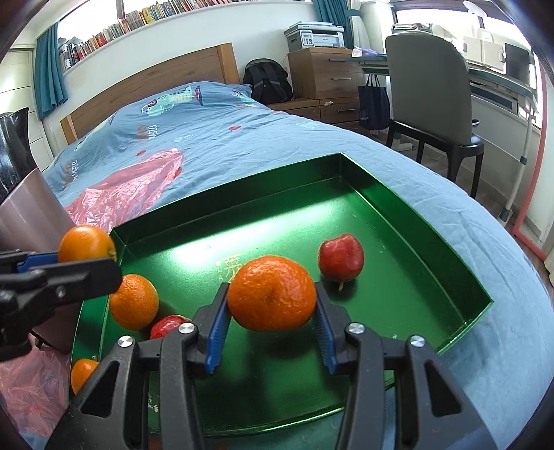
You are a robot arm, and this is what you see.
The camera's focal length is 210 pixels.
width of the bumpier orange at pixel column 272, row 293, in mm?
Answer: roughly 42 mm
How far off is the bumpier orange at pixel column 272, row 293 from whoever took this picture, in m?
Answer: roughly 0.089 m
